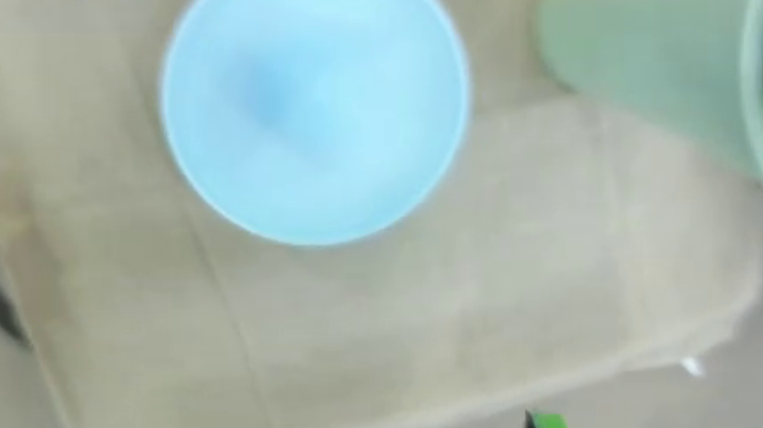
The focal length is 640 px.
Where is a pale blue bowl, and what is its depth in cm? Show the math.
Location: (314, 92)
Edges: (161, 94), (467, 94)
Apparent size = 467 - 161 = 306 px
Actual size: about 12.5 cm
Depth = focal length * actual size / apparent size = 640 * 12.5 / 306 = 26.1 cm
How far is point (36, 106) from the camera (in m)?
0.26
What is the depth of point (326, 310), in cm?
32.0
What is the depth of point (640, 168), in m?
0.32
